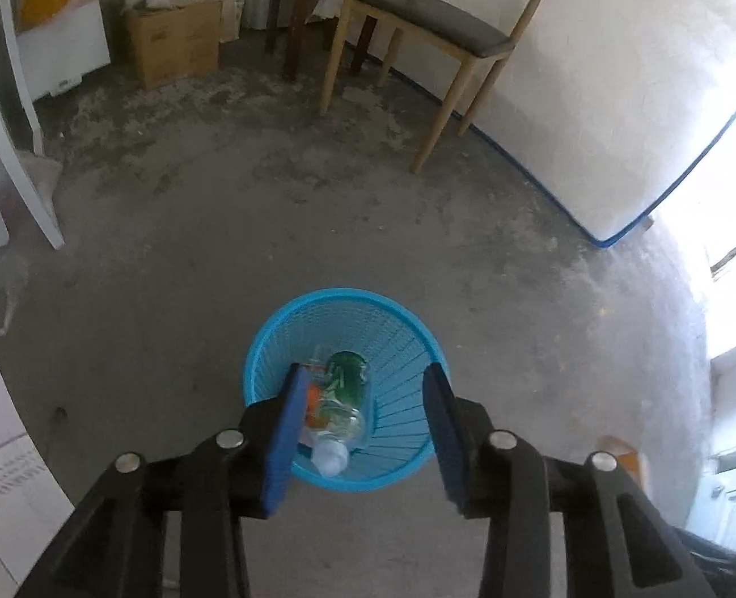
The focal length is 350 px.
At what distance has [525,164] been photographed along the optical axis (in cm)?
107.1

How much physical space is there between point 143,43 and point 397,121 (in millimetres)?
866

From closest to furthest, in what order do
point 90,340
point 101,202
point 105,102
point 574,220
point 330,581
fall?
point 330,581, point 90,340, point 101,202, point 105,102, point 574,220

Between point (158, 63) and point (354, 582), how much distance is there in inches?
55.60

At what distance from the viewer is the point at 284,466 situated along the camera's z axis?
85mm

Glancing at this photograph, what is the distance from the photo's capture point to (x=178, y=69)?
2.731ft

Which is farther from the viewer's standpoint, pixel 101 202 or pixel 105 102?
pixel 105 102

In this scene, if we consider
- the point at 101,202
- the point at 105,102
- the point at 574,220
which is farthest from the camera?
the point at 574,220

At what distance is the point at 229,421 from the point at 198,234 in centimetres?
38.5

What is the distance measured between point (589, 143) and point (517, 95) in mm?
280

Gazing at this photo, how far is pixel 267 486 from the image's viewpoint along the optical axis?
0.069m

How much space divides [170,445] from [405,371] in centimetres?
40.2

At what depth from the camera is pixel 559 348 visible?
2.598 ft

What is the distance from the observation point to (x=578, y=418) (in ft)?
2.355

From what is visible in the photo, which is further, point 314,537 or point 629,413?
point 629,413

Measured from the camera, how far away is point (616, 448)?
0.712 meters

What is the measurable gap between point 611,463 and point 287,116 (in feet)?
3.441

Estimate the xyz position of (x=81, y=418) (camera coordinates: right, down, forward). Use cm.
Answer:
(-49.7, 21.4, 42.9)

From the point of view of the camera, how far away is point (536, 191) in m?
1.064

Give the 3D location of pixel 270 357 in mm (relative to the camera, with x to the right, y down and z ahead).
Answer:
(-119, 71, 411)

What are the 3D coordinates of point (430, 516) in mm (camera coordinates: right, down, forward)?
(114, 393, 537)

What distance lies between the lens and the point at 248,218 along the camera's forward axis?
709 millimetres

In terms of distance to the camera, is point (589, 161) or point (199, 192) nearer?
point (199, 192)
